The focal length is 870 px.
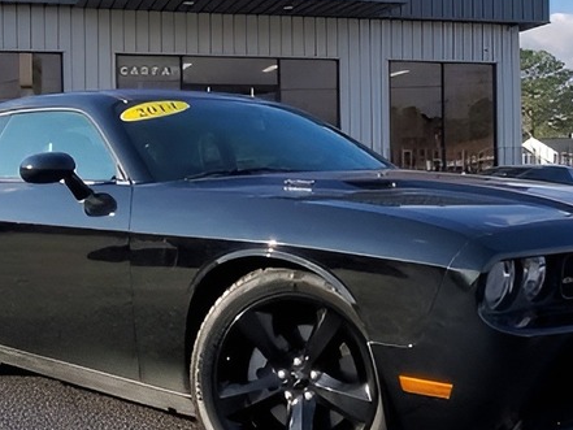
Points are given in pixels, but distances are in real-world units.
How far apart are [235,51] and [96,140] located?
502 inches

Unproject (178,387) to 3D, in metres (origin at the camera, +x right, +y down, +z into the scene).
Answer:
(-0.39, 0.62, 3.14)

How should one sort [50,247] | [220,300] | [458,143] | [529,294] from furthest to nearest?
[458,143] → [50,247] → [220,300] → [529,294]

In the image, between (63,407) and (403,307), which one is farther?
(63,407)

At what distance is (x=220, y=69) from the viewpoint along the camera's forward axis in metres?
16.1

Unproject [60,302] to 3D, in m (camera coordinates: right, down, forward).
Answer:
(-0.91, 0.35, 3.50)

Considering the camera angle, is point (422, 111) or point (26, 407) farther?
point (422, 111)

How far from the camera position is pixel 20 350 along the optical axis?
379cm

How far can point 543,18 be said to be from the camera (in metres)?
17.4

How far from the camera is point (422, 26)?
1711 cm

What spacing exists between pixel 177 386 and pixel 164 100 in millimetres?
1359

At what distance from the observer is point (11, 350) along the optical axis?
12.6ft

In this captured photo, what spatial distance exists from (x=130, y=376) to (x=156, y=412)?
544 mm

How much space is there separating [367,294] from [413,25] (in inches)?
597

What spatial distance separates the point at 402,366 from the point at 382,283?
24 centimetres

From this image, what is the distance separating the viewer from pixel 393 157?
17224 mm

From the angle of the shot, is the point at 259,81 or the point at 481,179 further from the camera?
the point at 259,81

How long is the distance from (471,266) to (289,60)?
14.4 m

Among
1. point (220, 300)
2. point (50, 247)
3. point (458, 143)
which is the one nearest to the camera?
point (220, 300)

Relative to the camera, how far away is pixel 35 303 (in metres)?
3.61

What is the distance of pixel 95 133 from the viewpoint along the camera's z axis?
369 cm

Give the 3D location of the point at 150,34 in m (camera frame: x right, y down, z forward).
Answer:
(-2.44, -3.23, 15.68)

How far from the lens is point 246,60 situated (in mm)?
16297
